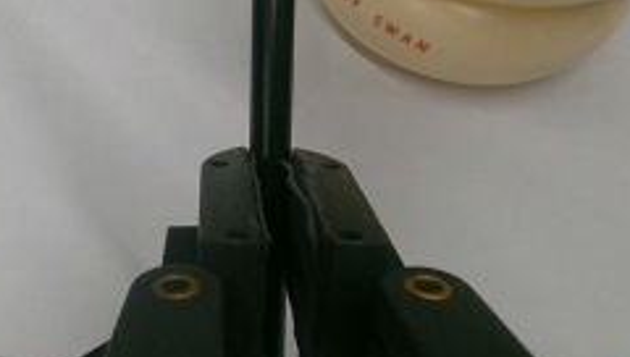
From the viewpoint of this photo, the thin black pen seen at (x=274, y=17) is 8 cm away.
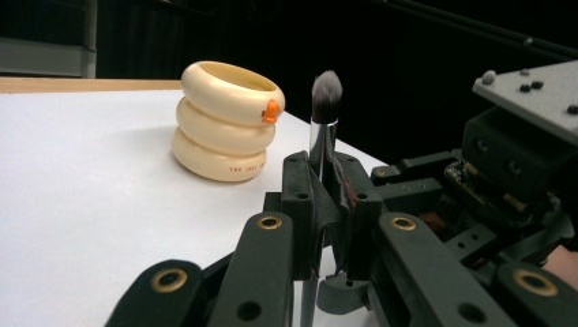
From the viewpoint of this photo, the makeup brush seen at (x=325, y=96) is 9 cm away.
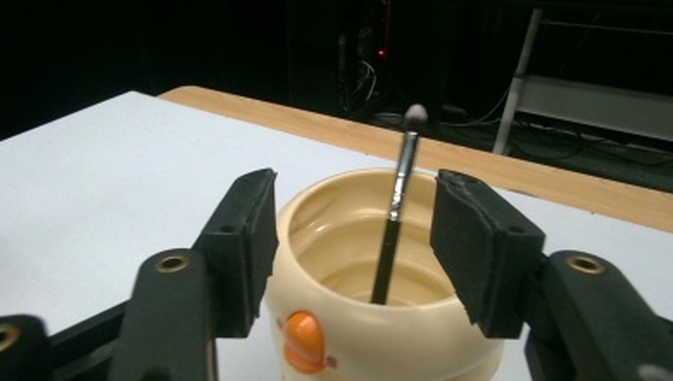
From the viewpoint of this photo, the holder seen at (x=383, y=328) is 11 cm away.
